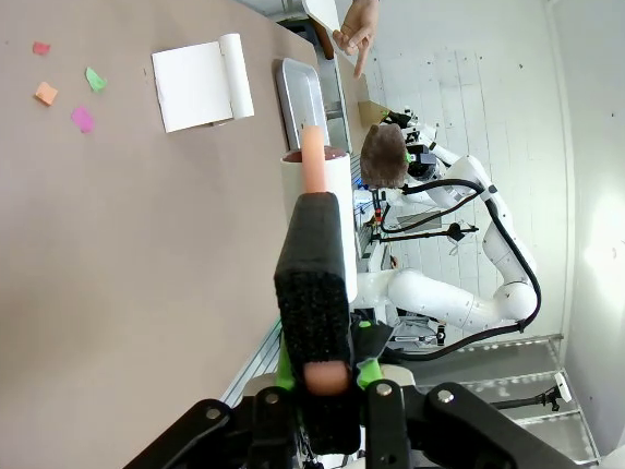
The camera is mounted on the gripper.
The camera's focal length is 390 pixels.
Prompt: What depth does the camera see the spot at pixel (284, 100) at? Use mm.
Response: About 838 millimetres

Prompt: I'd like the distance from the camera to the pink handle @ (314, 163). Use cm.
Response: About 14.5 centimetres

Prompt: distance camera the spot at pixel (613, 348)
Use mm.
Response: About 2522 millimetres

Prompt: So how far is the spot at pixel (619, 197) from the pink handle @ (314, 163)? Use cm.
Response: About 329.6 centimetres

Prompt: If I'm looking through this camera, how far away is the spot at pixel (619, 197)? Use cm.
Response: About 241.1 centimetres

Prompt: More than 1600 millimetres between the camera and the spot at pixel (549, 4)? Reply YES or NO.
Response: YES

